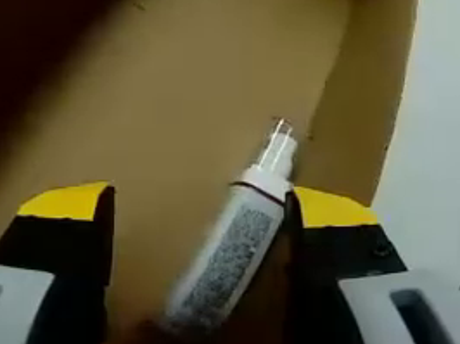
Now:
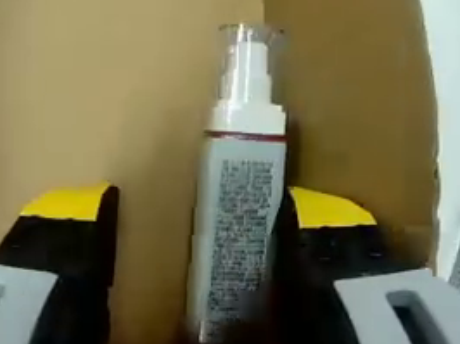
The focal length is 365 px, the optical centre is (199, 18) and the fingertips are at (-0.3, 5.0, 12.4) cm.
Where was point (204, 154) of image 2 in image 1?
[235, 191]
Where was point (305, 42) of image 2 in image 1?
[324, 152]
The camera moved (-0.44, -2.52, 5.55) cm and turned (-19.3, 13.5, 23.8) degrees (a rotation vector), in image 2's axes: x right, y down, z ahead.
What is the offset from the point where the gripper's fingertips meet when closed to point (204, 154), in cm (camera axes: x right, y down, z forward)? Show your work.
In image 1: (235, 191)
Lens distortion: significant, but it mostly cancels in the depth
Without the rotation = (235, 191) rotated by (19.3, -13.5, -23.8) degrees = (187, 49)
Parallax in y = 49 - 154 = -105 px
Pixels from centre = 49 - 18 = 31 px
Depth = (focal length * move down - pixels from centre * move ahead) / parallax = (365 * (-2.52) - 31 * 5.55) / (-105) = (-919.8 - 172.05) / (-105) = -1091.85 / (-105) = 10.4 cm
Right of the camera: about 0.1 cm
Down from the camera: about 4.1 cm
From the fingertips = (right, down, depth) - fingertips = (0.1, 4.1, 10.4) - (-0.3, 5.0, 12.4) = (0.4, -0.9, -2.0) cm
Would the fingertips close on that exact spot? yes
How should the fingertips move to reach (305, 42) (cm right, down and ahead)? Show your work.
In image 1: (324, 152)
Lens distortion: too large to triangulate
Depth by eye: about 13.1 cm
Right of the camera = (x - centre x) * depth / focal length = (305 - 199) * 13.1 / 365 = 3.8 cm
Down from the camera = (y - centre y) * depth / focal length = (42 - 18) * 13.1 / 365 = 0.9 cm
From the fingertips = (right, down, depth) - fingertips = (3.8, 0.9, 13.1) - (-0.3, 5.0, 12.4) = (4.1, -4.1, 0.7) cm
Would the fingertips close on that exact spot? no
